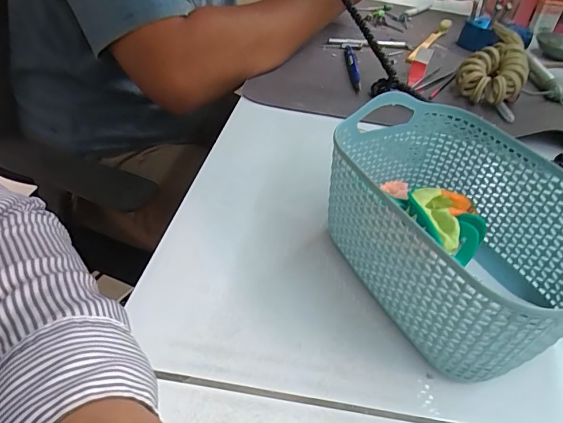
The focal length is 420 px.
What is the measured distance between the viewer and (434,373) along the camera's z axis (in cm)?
23.0

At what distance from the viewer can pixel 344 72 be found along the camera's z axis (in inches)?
20.43

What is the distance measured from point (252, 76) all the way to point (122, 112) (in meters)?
0.247

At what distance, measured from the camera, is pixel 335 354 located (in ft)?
0.781

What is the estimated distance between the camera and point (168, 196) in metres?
0.573

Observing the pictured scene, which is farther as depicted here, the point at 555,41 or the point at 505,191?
the point at 555,41

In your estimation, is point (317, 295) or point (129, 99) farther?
point (129, 99)

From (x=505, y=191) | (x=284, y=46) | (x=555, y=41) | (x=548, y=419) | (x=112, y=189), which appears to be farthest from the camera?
(x=555, y=41)

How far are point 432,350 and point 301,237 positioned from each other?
122mm

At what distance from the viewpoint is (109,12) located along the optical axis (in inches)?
17.44

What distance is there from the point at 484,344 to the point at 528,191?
12.1 cm

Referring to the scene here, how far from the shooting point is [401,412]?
215 millimetres

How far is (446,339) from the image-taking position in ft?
0.678

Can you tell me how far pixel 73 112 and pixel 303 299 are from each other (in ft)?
1.702

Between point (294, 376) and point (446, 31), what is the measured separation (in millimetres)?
599

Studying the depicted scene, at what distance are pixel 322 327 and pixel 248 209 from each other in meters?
0.117

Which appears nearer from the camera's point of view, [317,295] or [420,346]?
[420,346]

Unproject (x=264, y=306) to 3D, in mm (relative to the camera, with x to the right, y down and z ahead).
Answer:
(-10, 59, 262)

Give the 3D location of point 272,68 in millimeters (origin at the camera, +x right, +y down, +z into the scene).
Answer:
(-10, -167, 493)

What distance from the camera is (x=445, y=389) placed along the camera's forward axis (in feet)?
0.743

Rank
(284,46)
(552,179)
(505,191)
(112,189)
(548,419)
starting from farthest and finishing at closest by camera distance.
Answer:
1. (112,189)
2. (284,46)
3. (505,191)
4. (552,179)
5. (548,419)

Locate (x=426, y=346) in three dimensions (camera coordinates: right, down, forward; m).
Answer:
(0.079, 0.074, 0.225)

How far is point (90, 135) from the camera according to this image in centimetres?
64.3
